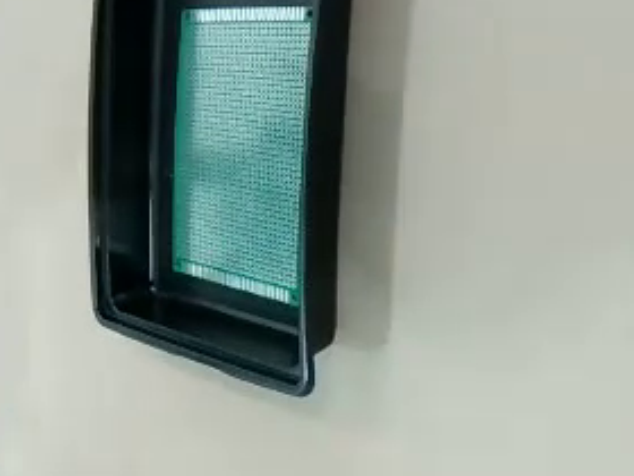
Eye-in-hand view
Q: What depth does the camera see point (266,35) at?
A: 0.328 m
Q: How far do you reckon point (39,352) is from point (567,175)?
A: 0.357 m
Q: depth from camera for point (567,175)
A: 0.255 m
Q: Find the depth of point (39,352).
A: 0.487 m
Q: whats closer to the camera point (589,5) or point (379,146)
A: point (589,5)
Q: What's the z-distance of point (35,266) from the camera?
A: 0.475 m
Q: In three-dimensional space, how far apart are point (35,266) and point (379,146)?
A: 0.266 m
